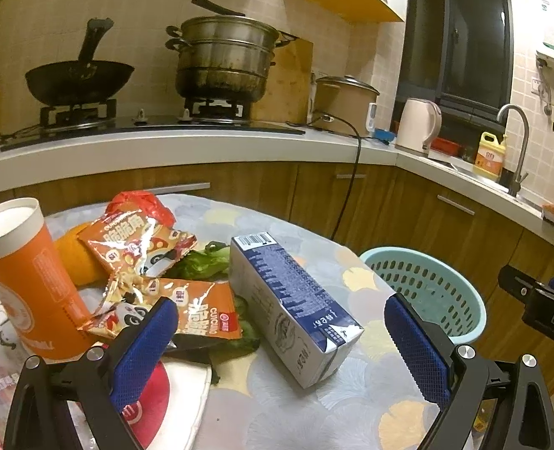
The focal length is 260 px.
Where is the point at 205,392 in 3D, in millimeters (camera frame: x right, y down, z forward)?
(-44, 101, 129)

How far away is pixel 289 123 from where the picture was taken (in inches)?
42.01

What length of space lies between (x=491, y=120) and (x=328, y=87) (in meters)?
0.892

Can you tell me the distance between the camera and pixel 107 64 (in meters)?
0.381

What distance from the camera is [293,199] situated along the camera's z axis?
0.629 meters

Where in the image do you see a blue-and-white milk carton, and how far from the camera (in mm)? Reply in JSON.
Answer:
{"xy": [291, 306], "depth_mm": 170}

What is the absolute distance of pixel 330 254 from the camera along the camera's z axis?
0.333m

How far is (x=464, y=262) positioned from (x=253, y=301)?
0.782 m

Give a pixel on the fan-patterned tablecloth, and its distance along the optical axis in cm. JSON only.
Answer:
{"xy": [324, 424], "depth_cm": 13.6}

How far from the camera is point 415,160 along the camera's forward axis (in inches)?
30.27

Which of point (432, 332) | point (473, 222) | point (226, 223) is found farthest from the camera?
point (473, 222)

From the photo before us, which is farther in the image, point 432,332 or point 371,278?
point 371,278

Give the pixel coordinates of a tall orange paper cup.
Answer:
(30, 276)

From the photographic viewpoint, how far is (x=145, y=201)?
27.9 cm

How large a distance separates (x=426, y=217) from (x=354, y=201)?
0.880 ft

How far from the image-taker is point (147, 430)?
8.9 cm

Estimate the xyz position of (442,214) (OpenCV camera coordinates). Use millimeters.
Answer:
(541, -34, 726)

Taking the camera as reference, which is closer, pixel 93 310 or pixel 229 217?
pixel 93 310

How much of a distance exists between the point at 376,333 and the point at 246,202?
39.6cm

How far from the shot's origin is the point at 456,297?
425mm
